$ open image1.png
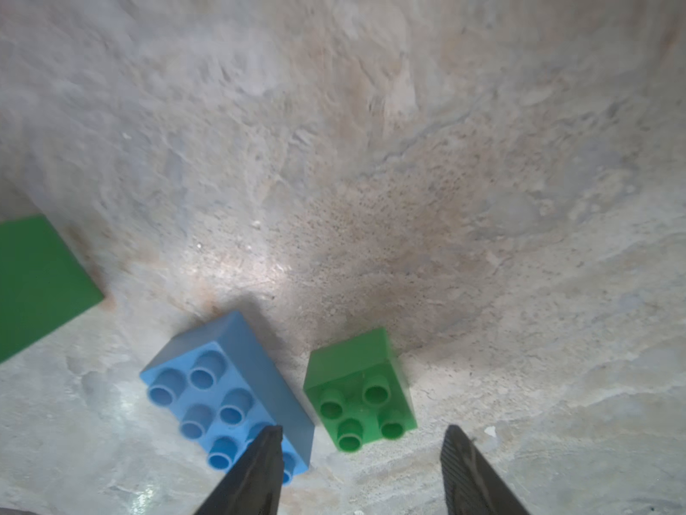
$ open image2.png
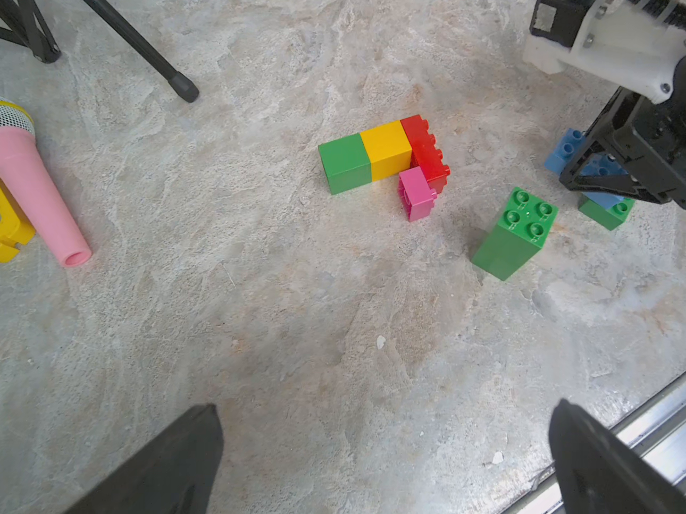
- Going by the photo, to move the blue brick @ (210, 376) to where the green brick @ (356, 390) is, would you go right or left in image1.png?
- right
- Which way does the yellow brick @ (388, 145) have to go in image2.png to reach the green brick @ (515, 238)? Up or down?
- down
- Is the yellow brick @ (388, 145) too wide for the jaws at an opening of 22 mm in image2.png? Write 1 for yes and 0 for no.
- 1
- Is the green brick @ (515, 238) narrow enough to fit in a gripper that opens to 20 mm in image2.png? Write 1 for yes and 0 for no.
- 0
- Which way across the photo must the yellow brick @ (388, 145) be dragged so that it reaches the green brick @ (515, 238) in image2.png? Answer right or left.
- right
